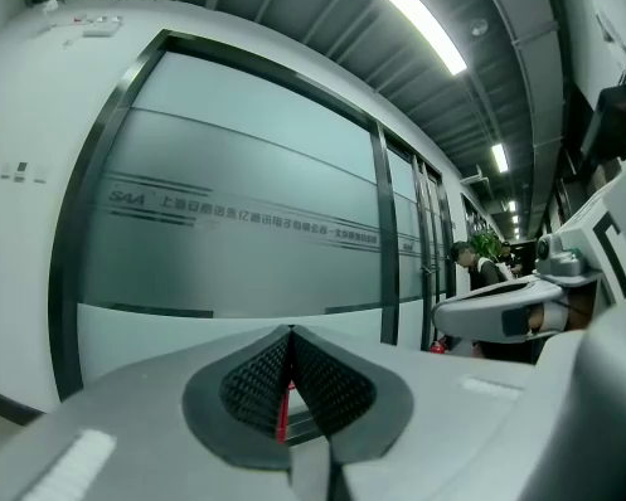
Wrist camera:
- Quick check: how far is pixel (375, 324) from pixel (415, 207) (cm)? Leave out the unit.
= 136
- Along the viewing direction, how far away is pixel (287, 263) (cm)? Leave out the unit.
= 106
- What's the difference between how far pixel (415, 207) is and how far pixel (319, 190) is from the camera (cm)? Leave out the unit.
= 77
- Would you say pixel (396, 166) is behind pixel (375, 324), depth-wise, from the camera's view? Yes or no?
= Yes.
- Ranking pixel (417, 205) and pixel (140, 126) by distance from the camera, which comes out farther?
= pixel (417, 205)
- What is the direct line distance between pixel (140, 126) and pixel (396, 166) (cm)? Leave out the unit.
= 222
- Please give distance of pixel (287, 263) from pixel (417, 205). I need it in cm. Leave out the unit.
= 177
